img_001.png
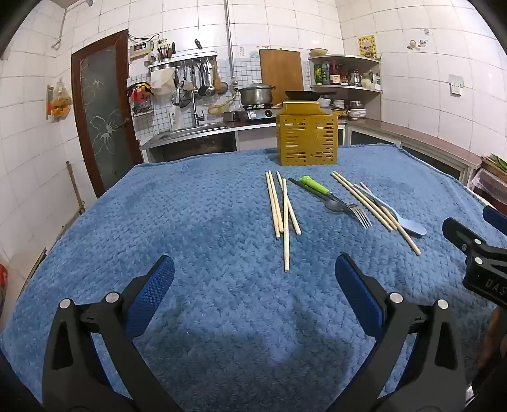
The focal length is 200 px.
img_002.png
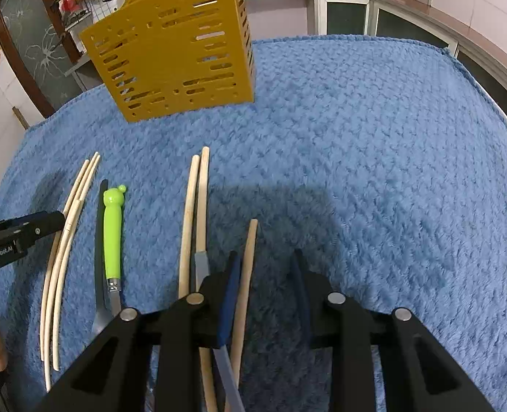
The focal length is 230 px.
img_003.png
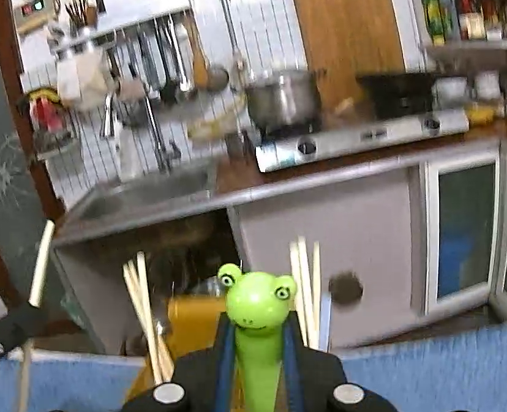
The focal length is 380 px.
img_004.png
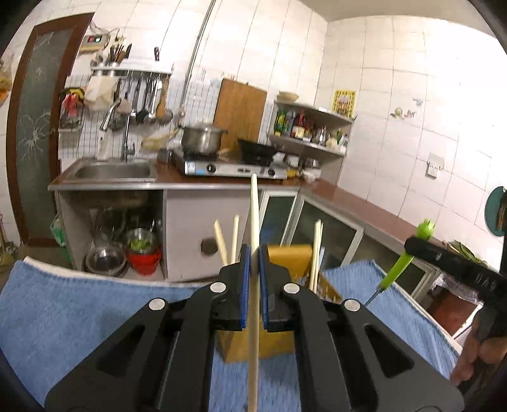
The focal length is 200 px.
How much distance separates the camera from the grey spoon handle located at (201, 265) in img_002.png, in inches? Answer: 4.9
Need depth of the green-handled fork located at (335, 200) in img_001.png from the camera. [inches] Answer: 11.9
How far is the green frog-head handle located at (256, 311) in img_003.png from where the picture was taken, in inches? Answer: 4.1
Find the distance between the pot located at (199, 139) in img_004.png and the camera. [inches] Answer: 41.2
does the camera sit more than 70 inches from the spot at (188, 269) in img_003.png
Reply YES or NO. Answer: NO
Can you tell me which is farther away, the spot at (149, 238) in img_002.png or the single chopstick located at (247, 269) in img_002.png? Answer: spot at (149, 238) in img_002.png
